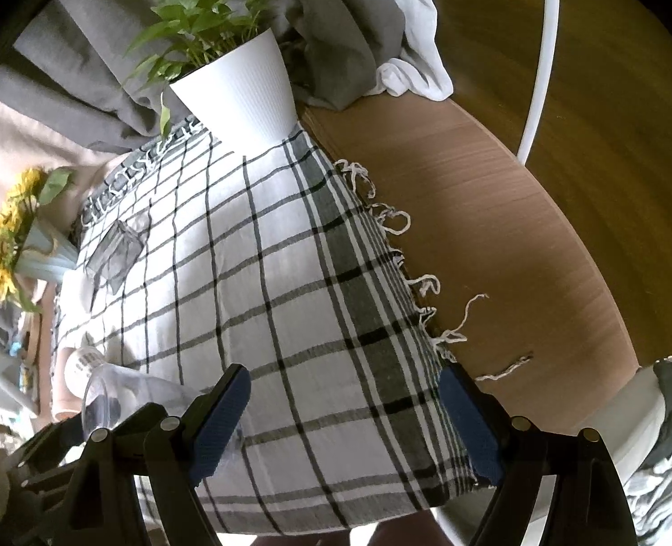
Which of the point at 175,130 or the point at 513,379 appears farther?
the point at 175,130

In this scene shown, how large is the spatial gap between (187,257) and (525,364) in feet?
1.167

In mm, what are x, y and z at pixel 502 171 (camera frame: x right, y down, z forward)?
(174, -111, 242)

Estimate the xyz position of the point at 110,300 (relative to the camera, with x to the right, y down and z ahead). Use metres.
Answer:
(-0.346, 0.034, 0.319)

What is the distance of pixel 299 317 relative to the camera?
8.85 inches

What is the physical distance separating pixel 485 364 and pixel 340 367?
4.28 inches

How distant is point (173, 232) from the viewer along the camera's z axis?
1.070 feet

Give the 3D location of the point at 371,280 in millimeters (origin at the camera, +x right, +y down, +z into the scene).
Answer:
(28, 6, 222)

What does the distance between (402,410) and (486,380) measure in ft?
0.216

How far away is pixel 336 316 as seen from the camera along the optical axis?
217 mm

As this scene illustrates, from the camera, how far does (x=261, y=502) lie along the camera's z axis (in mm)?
163

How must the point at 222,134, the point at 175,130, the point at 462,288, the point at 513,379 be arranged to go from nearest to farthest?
1. the point at 513,379
2. the point at 462,288
3. the point at 222,134
4. the point at 175,130

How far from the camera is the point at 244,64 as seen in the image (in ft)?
0.736

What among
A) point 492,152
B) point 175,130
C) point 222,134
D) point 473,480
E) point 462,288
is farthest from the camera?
point 175,130

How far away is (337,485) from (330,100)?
441 mm

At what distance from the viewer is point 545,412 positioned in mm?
144

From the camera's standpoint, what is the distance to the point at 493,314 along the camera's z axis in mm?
188

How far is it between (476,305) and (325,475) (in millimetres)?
174

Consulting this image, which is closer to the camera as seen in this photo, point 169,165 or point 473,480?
point 473,480

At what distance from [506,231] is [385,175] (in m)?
0.132

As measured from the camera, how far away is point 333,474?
0.164 m

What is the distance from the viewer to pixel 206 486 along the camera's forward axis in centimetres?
17.7

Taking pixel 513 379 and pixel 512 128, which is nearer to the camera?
pixel 513 379
